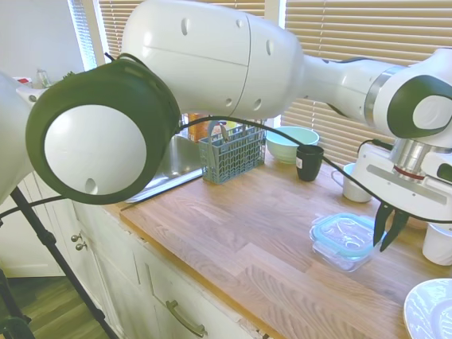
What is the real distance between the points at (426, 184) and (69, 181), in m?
0.50
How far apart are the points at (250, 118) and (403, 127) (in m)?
0.21
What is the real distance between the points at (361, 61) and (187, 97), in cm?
31.5
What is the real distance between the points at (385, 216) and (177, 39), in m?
0.47
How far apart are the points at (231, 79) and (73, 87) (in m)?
0.13
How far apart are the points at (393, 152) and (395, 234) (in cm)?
15.3
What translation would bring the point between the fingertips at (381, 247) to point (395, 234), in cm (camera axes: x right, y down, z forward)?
1.2, -2.9, -3.3
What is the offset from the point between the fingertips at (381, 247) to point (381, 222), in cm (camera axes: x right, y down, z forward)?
-0.9, -4.9, -2.1
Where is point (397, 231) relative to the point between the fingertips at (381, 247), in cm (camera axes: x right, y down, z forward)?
1.1, -3.6, -4.1
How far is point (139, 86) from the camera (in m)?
0.25
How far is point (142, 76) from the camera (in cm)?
25.5
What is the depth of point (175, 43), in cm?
27.1
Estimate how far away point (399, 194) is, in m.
0.54
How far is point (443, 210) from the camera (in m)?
0.49
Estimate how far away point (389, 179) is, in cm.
54.7
